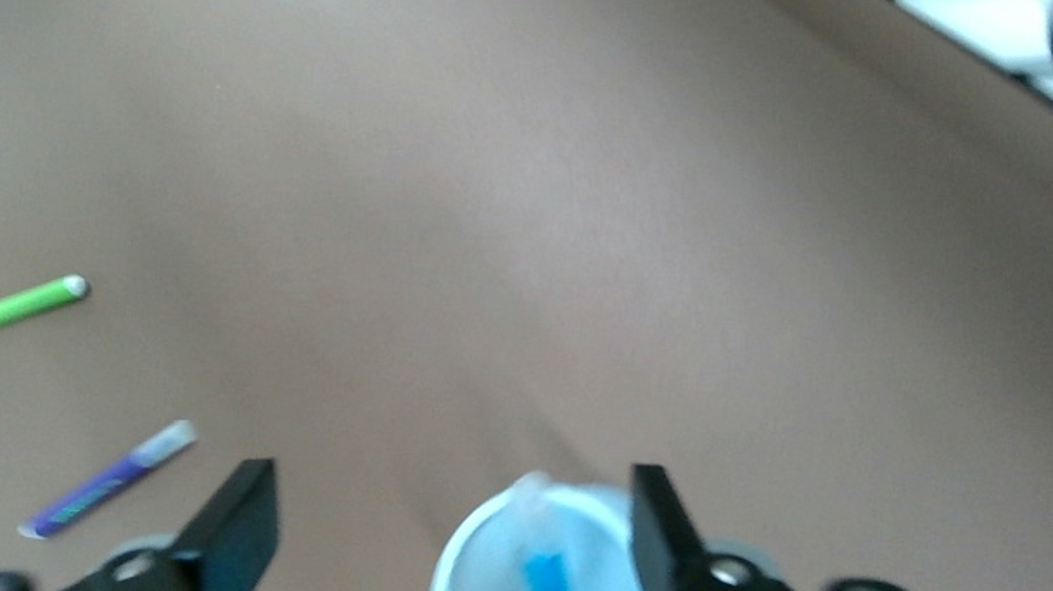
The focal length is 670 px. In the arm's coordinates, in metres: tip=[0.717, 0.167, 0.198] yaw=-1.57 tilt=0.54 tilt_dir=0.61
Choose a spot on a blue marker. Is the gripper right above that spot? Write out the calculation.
Blue marker: pixel (540, 531)
Where the gripper would land: (605, 470)
Error right in the picture: about -0.021 m
Error up in the picture: about -0.024 m
Picture right, in the arm's axes = (cos(yaw), sin(yaw)) = (cos(-1.57), sin(-1.57)) = (0.001, -1.000)
Picture up, in the arm's axes = (-sin(yaw), cos(yaw)) = (1.000, 0.001)
Move = error right * picture right + error up * picture up = -0.021 * (0.001, -1.000) + (-0.024) * (1.000, 0.001) = (-0.024, 0.021) m
Target = tip + move = (0.717, 0.167) + (-0.024, 0.021) = (0.693, 0.188) m
Distance to move = sqrt((-0.024)^2 + 0.021^2) = 0.032 m
Lined up (within 0.02 m)? 0.032 >= 0.02, so no
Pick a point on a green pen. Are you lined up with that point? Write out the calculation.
Green pen: pixel (68, 289)
Where the gripper would land: (605, 470)
Error right in the picture: about -0.387 m
Error up in the picture: about 0.128 m
Picture right, in the arm's axes = (cos(yaw), sin(yaw)) = (cos(-1.57), sin(-1.57)) = (0.001, -1.000)
Picture up, in the arm's axes = (-sin(yaw), cos(yaw)) = (1.000, 0.001)
Move = error right * picture right + error up * picture up = -0.387 * (0.001, -1.000) + 0.128 * (1.000, 0.001) = (0.128, 0.387) m
Target = tip + move = (0.717, 0.167) + (0.128, 0.387) = (0.845, 0.554) m
Distance to move = sqrt(0.128^2 + 0.387^2) = 0.408 m
Lined up (within 0.02 m)? 0.408 >= 0.02, so no
